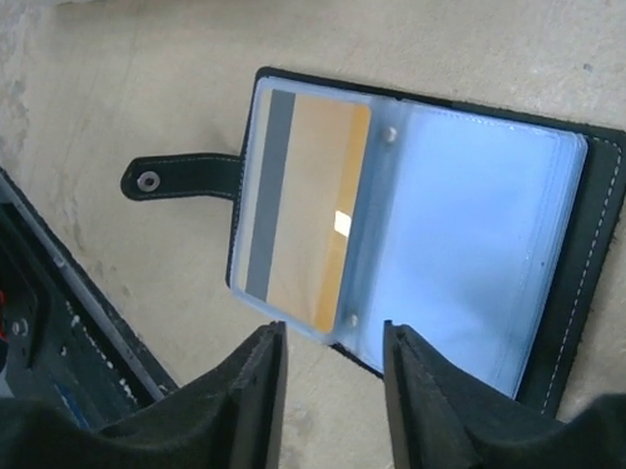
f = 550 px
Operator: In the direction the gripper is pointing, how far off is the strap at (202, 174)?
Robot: Approximately 0.104 m.
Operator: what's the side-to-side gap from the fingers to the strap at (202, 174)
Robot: Maybe 0.063 m left.
